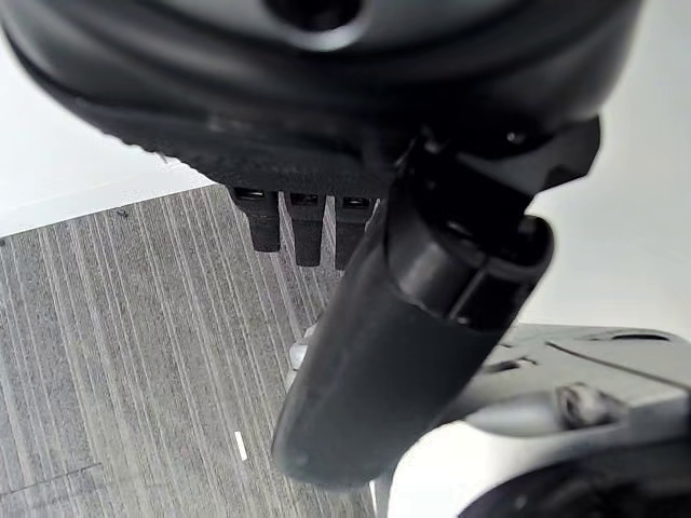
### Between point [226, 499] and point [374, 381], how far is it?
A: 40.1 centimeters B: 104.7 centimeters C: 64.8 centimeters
C

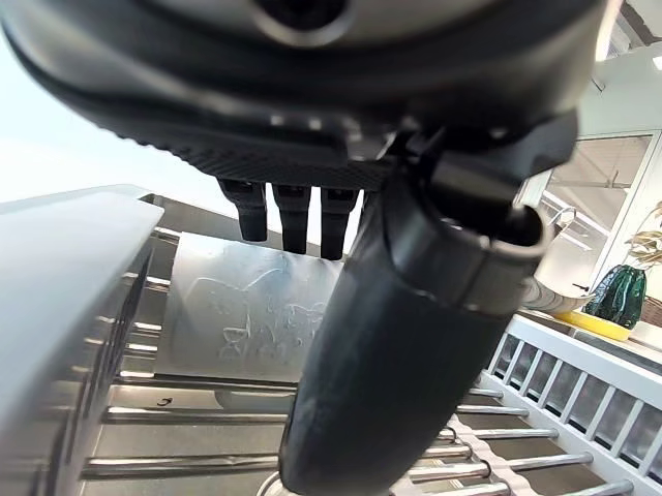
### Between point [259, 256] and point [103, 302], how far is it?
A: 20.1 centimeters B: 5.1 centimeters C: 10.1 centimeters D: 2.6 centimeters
B

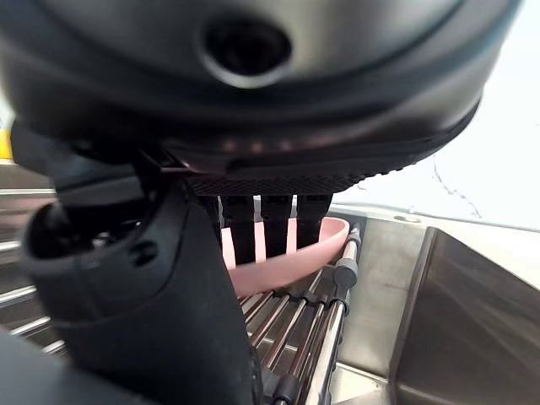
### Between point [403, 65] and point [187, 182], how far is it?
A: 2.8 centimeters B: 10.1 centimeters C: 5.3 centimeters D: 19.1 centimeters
C

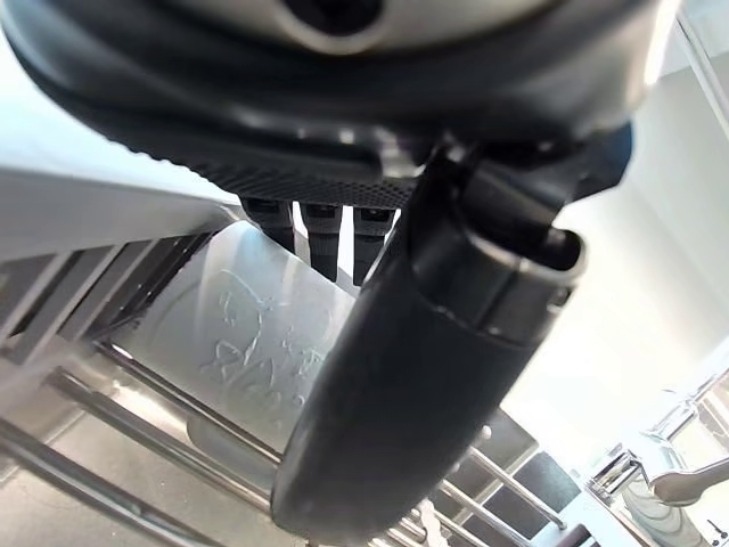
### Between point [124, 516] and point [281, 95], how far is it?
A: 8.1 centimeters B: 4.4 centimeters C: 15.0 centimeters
C

